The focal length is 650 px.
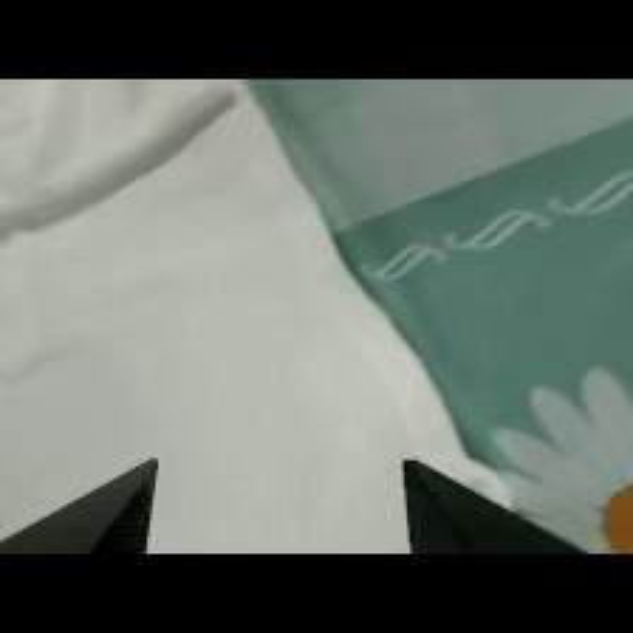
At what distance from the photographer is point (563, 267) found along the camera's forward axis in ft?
0.728

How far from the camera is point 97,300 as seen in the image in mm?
345

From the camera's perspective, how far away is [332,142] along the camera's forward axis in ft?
0.819

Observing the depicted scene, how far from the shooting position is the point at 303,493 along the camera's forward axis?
0.315 metres

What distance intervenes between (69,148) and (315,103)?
134 millimetres

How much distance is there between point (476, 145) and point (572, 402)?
0.098 m

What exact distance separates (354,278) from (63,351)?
19.1 cm

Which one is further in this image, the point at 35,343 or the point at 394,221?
the point at 35,343

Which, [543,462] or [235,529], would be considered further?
[235,529]

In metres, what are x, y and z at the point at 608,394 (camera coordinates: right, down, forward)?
(0.117, 0.015, 0.228)

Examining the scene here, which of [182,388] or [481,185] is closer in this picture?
[481,185]

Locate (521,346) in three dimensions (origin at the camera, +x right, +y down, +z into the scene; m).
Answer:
(0.090, -0.002, 0.238)

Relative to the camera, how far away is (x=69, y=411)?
388 mm

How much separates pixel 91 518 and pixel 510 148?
0.576 feet

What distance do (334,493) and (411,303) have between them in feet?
0.335

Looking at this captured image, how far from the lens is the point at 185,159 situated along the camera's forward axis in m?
0.286

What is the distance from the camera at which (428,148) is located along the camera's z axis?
0.232 meters

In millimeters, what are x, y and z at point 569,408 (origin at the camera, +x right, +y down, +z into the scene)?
(107, 21, 236)

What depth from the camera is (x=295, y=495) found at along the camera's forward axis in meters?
0.318

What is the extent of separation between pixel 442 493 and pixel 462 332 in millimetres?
96

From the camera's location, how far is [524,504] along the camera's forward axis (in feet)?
0.842
